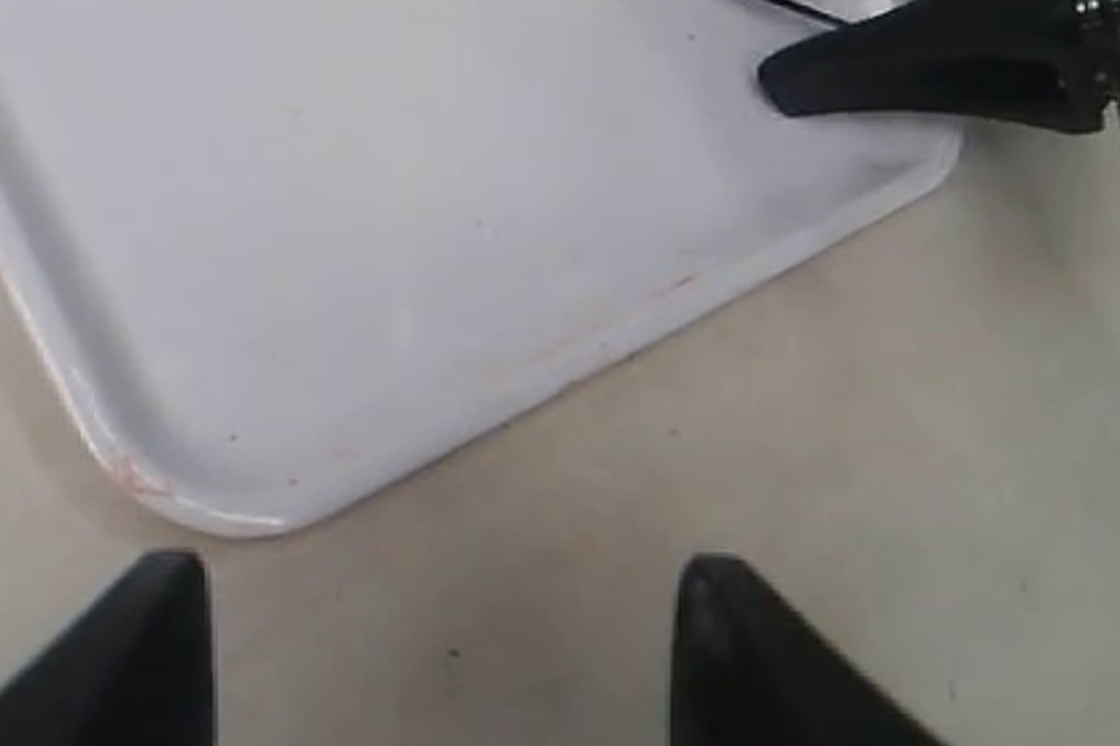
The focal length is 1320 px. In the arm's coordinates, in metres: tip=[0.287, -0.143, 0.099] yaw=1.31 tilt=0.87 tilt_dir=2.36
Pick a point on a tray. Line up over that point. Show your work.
Tray: pixel (327, 179)
Going straight down, the gripper lands at: (89, 711)
Offset right in the picture: about 0.037 m
Offset up in the picture: about 0.101 m
Picture right, in the arm's axes = (cos(yaw), sin(yaw)) = (cos(1.31), sin(1.31)) = (0.258, 0.966)
Picture up, in the arm's axes = (-sin(yaw), cos(yaw)) = (-0.966, 0.258)
Move = offset right * picture right + offset up * picture up = 0.037 * (0.258, 0.966) + 0.101 * (-0.966, 0.258) = (-0.088, 0.062) m
New position = tip + move = (0.287, -0.143) + (-0.088, 0.062) = (0.199, -0.081) m
Length of the move = sqrt((-0.088)^2 + 0.062^2) = 0.108 m
Lined up before moving (within 0.02 m)? 0.108 >= 0.02, so no
